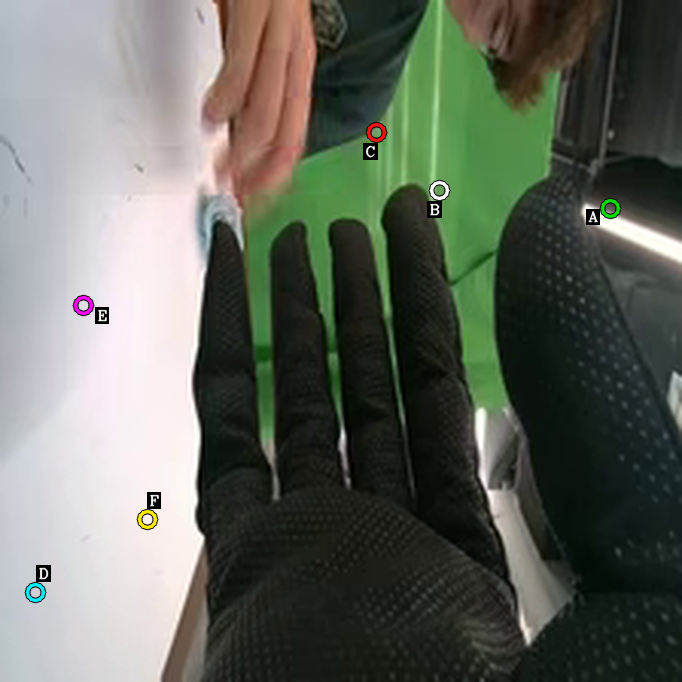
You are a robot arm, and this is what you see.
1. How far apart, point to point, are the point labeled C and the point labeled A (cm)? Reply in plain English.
It comes to 225.9 centimetres.
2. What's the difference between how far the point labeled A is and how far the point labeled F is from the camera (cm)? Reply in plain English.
235.0 centimetres.
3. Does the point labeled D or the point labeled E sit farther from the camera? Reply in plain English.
The point labeled E, it's more distant.
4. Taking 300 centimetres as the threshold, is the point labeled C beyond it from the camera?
no
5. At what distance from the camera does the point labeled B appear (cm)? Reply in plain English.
Around 142.9 centimetres.
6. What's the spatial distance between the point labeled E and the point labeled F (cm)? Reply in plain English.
Roughly 10.2 centimetres.
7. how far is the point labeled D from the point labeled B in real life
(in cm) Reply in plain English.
My estimate is 144.2 centimetres.
